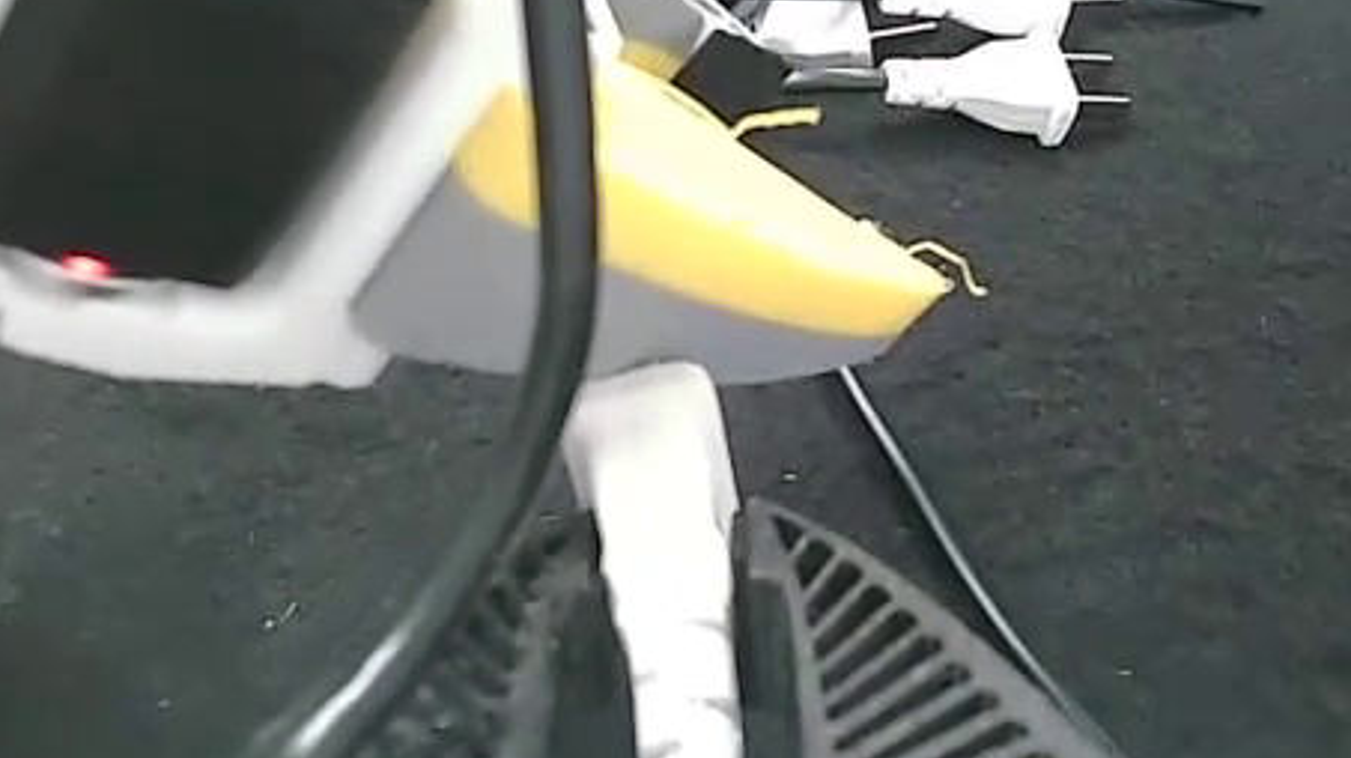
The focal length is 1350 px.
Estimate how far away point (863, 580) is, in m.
0.11
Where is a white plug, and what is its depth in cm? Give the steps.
Position in the image: (1012, 85)
Edge pixels: (994, 126), (1017, 39)
Apparent size = √((1017 - 994)² + (126 - 39)²) = 90 px
Real size ≈ 1.8 cm
Distance from the camera = focal length · real size / apparent size = 1350 · 1.8 / 90 = 27.0 cm
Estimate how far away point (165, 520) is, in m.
0.21
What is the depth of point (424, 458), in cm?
21.9
